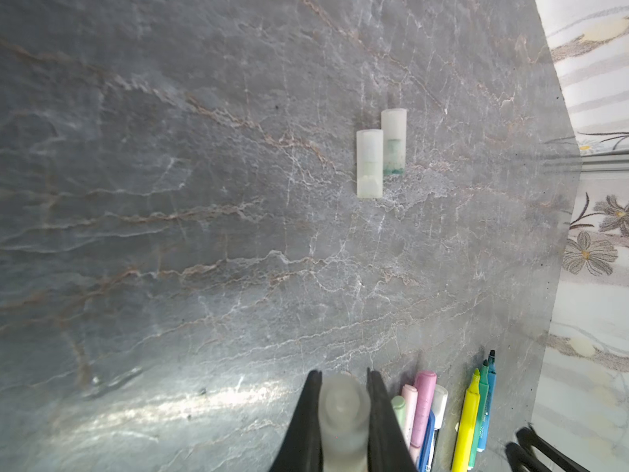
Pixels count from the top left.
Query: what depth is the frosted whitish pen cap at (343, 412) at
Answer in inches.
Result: 3.0 inches
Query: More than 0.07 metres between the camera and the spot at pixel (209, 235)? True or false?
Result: true
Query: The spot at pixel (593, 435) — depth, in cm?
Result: 51.2 centimetres
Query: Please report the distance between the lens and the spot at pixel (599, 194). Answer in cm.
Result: 56.5 centimetres
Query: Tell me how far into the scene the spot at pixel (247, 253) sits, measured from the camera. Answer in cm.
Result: 12.4 centimetres
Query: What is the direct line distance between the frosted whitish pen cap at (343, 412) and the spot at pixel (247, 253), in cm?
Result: 7.4 centimetres
